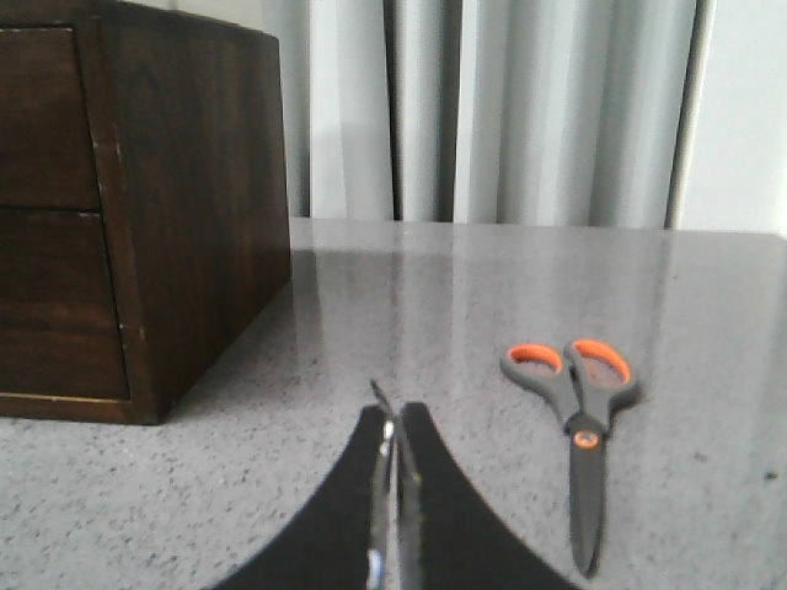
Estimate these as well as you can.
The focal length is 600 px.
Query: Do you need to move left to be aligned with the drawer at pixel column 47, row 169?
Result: Yes.
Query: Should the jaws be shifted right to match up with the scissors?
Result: Yes.
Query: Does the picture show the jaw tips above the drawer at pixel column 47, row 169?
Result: No.
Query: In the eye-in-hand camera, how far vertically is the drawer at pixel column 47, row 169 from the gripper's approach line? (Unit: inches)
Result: Nudge it 0.9 inches up.
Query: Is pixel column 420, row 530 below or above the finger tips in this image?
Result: In the image, pixel column 420, row 530 is below the finger tips.
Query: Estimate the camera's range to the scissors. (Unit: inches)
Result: The depth is 13.5 inches.
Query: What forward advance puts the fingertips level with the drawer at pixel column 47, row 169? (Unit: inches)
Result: 7.0 inches in the pointing direction.
